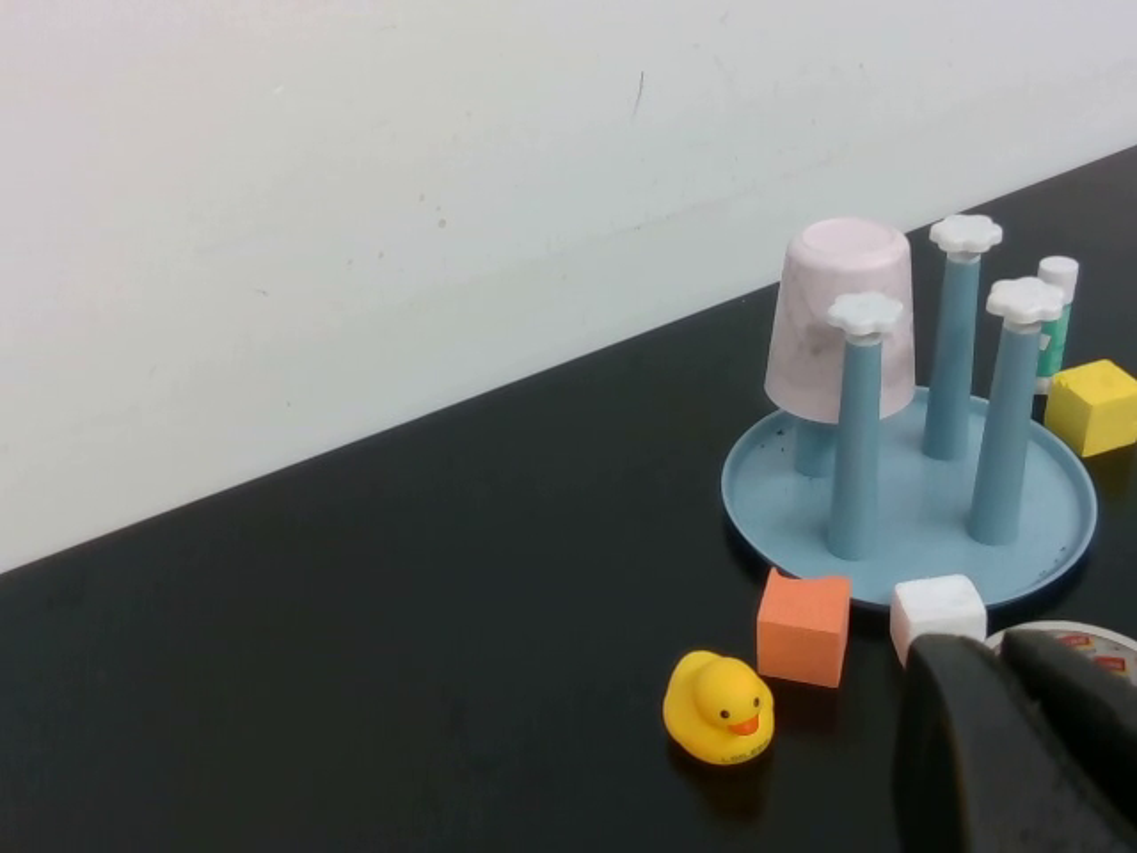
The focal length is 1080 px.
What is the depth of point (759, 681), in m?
0.436
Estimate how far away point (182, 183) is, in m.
0.531
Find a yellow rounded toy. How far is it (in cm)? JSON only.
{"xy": [716, 702], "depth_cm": 42.5}
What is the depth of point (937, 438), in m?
0.560
